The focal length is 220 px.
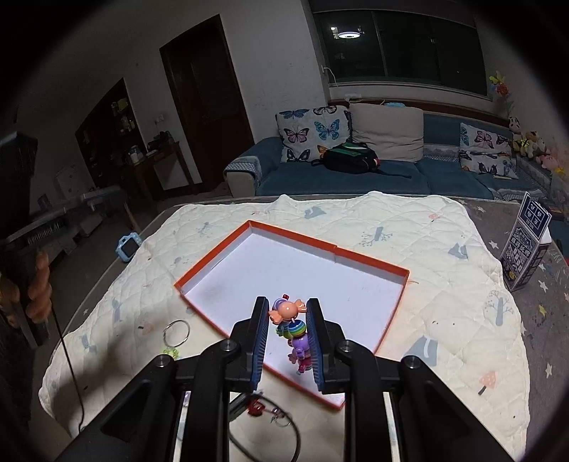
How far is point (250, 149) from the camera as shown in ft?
5.320

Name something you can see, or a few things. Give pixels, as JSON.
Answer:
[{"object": "colourful candy-bead bracelet", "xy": [293, 331]}]

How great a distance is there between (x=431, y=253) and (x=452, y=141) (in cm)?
179.9

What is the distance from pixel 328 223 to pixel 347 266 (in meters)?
0.119

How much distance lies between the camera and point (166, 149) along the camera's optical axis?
2.080 meters

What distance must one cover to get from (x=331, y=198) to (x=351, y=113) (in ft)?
4.666

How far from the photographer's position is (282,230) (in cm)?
37.2

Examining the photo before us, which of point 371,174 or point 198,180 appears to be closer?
point 371,174

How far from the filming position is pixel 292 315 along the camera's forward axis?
0.115m

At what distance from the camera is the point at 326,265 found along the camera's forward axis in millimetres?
326

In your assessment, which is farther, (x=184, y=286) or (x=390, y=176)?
(x=390, y=176)

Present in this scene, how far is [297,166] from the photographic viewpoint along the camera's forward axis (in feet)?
5.311

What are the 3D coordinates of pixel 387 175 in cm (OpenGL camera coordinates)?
(65.4, 45.4, -125.8)

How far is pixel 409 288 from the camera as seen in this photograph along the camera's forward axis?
10.13 inches

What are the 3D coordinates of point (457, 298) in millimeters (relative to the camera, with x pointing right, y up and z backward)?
(228, -70, -218)

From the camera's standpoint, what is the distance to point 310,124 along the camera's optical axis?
1.561 metres

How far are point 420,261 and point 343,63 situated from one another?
254.3 centimetres
